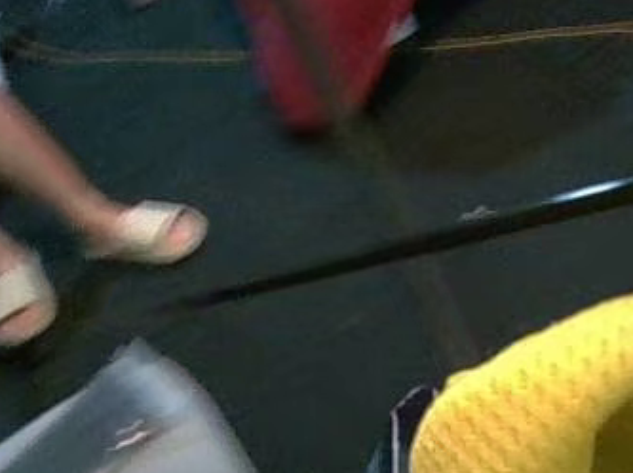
Compute the depth of the spot at pixel x=16, y=447 in camera coordinates.

28.7 inches

How far is the spot at pixel x=403, y=472 from me, looking through this camera?

3.0 inches

Where along the depth axis is the spot at pixel x=137, y=234, counting from the camera?

53.2 inches

Out of the spot at pixel x=35, y=428 and the spot at pixel x=166, y=264, which is closer in?

the spot at pixel x=35, y=428

Camera-to-spot at pixel x=521, y=390 range?

2.4 inches

How far is it from the spot at pixel x=35, y=428 over to the spot at pixel x=137, y=234?

25.3 inches

